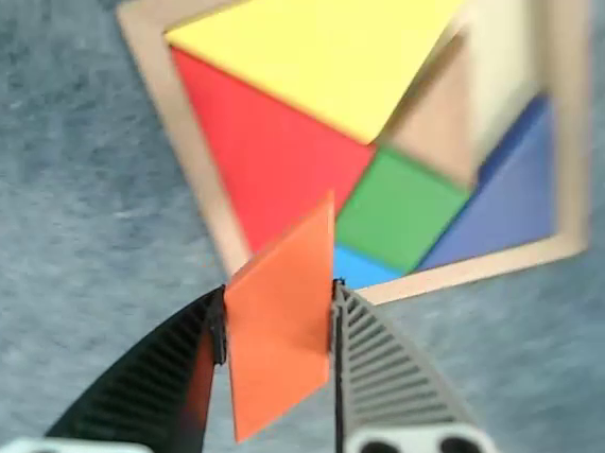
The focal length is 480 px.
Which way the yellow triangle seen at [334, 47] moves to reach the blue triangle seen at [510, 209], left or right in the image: right.
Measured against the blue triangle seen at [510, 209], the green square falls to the left in the image.
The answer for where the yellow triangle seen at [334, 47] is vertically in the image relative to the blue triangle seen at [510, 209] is up.
